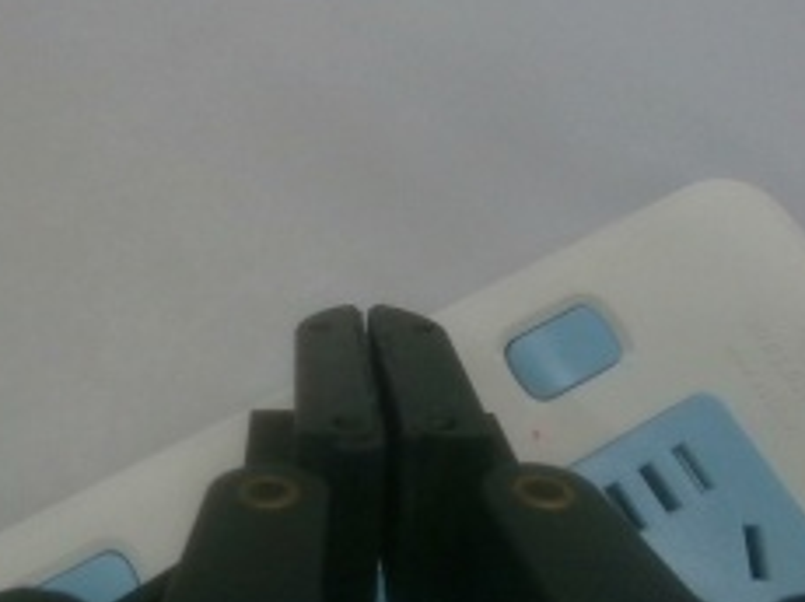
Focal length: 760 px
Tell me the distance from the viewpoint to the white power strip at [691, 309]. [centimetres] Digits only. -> 13
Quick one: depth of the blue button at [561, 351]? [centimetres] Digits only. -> 12
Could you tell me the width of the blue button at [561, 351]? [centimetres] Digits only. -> 1
